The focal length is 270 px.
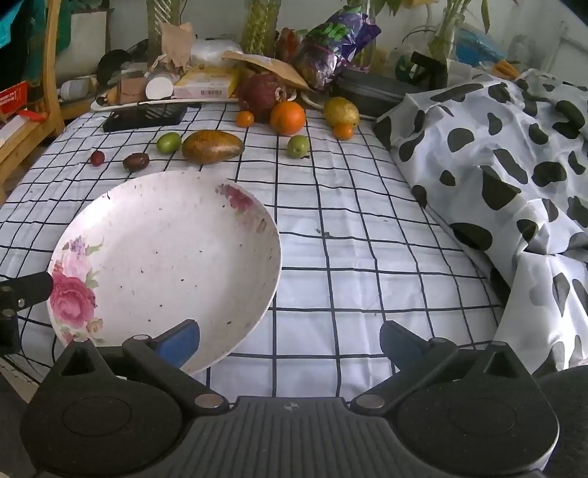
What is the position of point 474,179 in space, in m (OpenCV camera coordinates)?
(0.233, -0.097, 0.283)

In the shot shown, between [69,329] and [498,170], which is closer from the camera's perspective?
[69,329]

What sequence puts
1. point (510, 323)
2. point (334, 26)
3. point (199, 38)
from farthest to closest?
1. point (199, 38)
2. point (334, 26)
3. point (510, 323)

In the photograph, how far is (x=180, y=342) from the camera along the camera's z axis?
0.105 m

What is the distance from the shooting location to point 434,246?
0.283 meters

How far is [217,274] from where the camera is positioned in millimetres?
220

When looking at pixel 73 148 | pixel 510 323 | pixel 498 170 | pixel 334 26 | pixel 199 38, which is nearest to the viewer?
pixel 510 323

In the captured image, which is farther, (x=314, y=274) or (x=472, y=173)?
(x=472, y=173)

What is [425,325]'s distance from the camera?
0.220 meters

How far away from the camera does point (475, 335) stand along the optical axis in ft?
0.716

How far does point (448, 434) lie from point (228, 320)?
0.557 feet

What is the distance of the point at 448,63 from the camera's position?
401 mm

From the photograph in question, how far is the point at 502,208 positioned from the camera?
24.1cm

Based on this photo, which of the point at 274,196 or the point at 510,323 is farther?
the point at 274,196

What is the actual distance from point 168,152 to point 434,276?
1.155 feet

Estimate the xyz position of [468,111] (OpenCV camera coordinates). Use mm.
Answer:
(286, -234, 331)

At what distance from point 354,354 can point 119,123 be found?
47.6 centimetres

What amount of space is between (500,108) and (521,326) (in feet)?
1.211

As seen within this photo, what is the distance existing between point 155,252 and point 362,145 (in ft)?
1.104

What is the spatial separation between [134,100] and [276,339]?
19.47 inches

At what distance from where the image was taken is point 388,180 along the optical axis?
346 mm

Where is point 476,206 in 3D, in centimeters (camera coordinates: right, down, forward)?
(22.0, -6.0, 27.1)

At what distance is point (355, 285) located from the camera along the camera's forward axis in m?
0.236
